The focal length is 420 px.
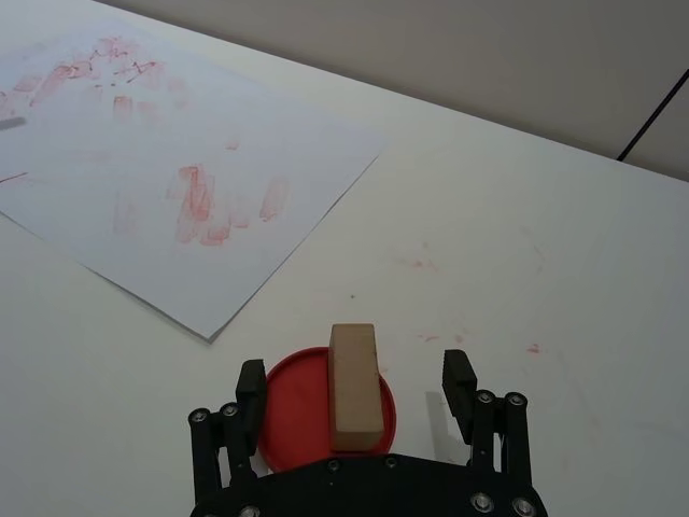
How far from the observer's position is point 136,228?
0.251 m

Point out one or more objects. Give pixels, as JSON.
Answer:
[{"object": "wooden stamp", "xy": [353, 385]}]

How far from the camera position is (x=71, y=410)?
0.191 m

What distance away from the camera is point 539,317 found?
0.253 meters

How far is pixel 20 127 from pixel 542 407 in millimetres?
368

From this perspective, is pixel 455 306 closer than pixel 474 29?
Yes

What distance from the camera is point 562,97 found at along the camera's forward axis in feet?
1.137

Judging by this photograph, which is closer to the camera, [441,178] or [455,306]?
[455,306]

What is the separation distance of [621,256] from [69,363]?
13.39 inches

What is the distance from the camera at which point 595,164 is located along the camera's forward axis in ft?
1.131

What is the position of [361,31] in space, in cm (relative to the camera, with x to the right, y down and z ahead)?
(1.2, -19.0, 35.3)

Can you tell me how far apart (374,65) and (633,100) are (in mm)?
212

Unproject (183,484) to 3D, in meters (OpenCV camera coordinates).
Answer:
(-0.070, 0.097, 0.180)

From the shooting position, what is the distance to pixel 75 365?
0.203m

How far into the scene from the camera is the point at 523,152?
33.9 cm

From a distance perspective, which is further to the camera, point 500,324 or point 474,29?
point 474,29

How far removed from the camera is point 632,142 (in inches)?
14.13

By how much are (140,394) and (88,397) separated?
2.3 cm
